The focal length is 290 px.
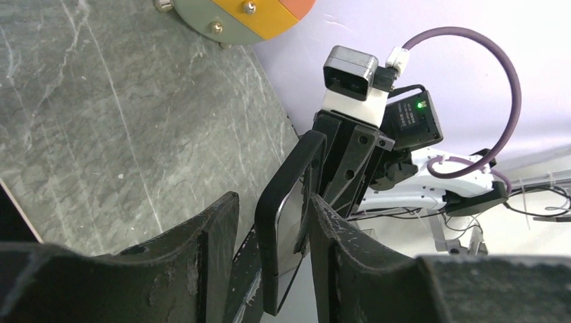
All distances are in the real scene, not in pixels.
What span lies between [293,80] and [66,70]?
0.545 m

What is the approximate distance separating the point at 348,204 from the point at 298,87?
1.890 ft

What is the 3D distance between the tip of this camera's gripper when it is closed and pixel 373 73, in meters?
0.154

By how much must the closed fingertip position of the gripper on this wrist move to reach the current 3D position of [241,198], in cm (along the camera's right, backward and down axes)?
(-7.7, -41.1, 5.1)

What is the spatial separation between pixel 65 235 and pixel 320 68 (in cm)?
64.1

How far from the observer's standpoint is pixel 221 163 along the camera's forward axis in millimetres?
536

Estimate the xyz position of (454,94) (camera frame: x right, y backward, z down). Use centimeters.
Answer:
(40.6, -68.9, -16.4)

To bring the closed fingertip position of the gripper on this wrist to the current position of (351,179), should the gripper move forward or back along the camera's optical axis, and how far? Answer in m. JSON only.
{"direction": "forward", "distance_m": 0.108}

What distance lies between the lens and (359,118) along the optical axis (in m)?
0.274

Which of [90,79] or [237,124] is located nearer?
[90,79]

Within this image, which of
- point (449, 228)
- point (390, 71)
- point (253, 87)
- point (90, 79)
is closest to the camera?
point (390, 71)

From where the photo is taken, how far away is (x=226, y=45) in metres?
0.617

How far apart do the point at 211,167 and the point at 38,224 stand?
0.258m

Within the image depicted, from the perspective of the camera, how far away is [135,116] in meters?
0.411

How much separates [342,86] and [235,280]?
14.80 inches

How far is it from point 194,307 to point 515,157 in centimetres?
93.8

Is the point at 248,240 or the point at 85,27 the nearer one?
the point at 85,27

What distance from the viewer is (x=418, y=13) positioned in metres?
0.622

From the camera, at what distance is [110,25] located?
0.412m

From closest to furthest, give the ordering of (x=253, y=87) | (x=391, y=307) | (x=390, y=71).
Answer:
(x=391, y=307), (x=390, y=71), (x=253, y=87)

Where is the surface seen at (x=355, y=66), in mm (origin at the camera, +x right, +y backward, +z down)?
(58, -240, -80)

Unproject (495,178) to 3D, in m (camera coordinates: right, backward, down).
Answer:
(0.391, -0.533, 0.028)

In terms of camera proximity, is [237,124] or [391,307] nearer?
[391,307]

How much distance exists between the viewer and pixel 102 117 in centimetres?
37.1

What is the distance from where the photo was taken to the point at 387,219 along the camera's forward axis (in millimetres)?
998

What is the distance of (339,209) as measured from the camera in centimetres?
27.8

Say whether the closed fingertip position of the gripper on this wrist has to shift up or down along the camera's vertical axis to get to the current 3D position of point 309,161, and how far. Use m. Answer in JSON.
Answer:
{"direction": "up", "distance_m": 0.018}
